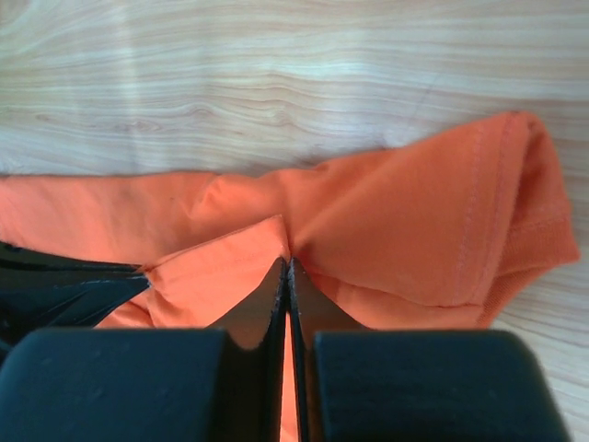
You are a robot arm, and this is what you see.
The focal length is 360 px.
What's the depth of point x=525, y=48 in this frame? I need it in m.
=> 0.117 m
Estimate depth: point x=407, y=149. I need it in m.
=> 0.141 m
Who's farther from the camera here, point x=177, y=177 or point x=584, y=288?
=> Point x=177, y=177
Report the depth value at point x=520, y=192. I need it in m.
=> 0.122 m
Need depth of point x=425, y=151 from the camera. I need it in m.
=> 0.133 m
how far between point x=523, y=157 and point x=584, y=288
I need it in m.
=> 0.058 m
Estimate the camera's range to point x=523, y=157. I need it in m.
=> 0.114 m
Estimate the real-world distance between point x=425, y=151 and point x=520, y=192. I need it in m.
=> 0.035 m
